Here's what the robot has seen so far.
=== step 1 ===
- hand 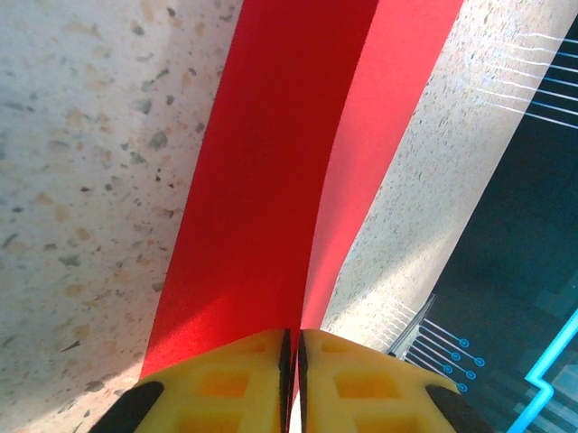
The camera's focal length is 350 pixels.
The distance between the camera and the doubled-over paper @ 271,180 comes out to 0.074 meters.
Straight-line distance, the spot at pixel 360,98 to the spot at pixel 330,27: 0.050 meters.
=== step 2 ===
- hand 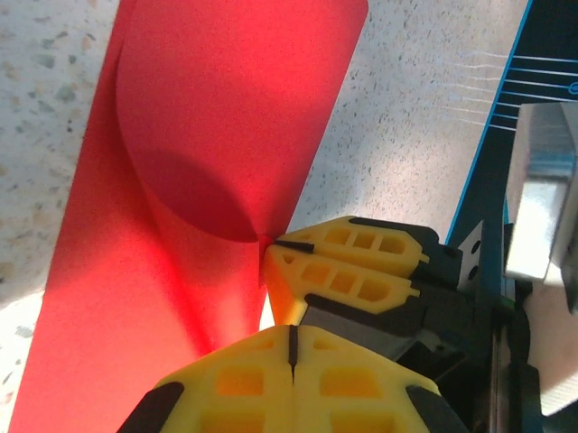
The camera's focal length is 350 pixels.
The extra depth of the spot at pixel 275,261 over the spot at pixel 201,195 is 0.026 meters.
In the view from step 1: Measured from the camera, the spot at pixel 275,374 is 0.066 meters away.
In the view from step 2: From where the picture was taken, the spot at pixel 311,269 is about 0.140 meters away.
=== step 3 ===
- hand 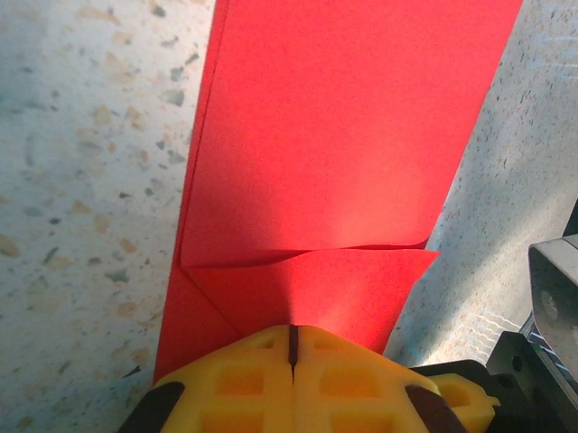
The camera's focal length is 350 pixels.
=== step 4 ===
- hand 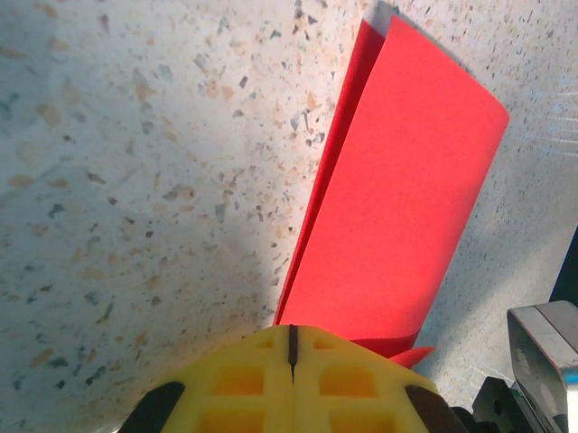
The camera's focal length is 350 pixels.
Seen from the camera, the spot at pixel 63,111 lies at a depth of 0.052 meters.
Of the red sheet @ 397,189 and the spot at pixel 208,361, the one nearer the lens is the spot at pixel 208,361.
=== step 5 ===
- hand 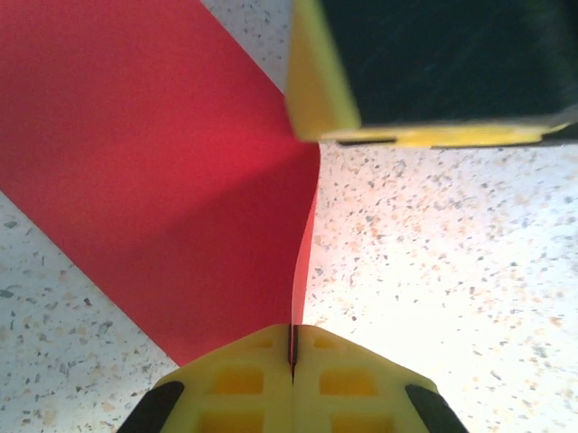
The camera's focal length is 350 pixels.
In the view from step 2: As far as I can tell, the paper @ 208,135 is 0.111 meters from the camera.
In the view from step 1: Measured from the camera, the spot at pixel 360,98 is 0.111 meters away.
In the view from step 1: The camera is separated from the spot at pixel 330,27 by 0.063 meters.
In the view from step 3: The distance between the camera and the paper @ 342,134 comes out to 0.083 meters.
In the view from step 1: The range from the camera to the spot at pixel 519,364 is 0.628 meters.
